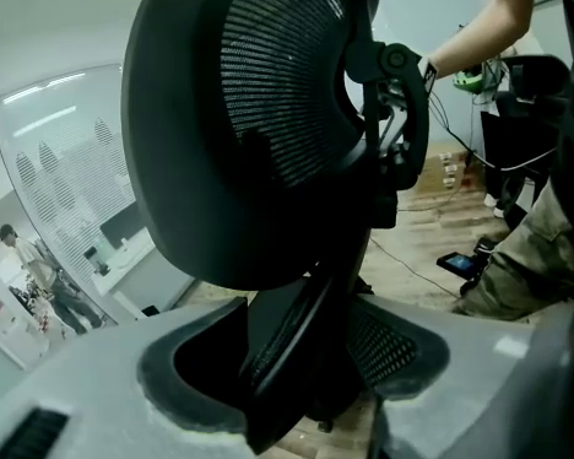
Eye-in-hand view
is the camera less than 13 ft away from the spot at (433,142)
yes
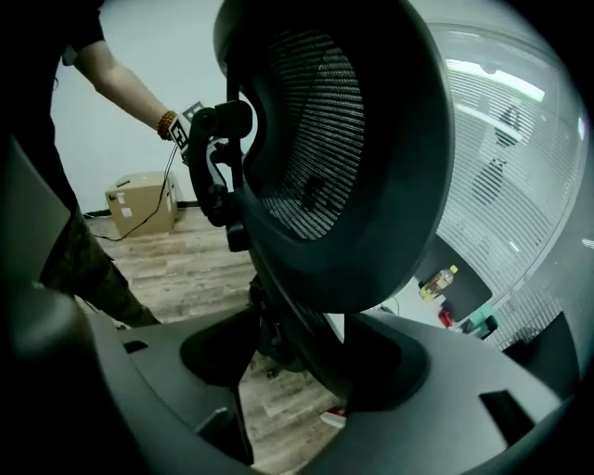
is the camera less than 5 ft away from the spot at (228,266)
yes
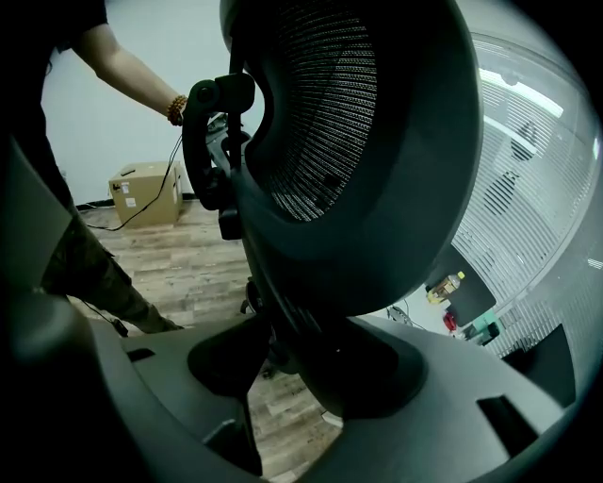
is the camera less than 7.5 ft away from the spot at (224,282)
yes
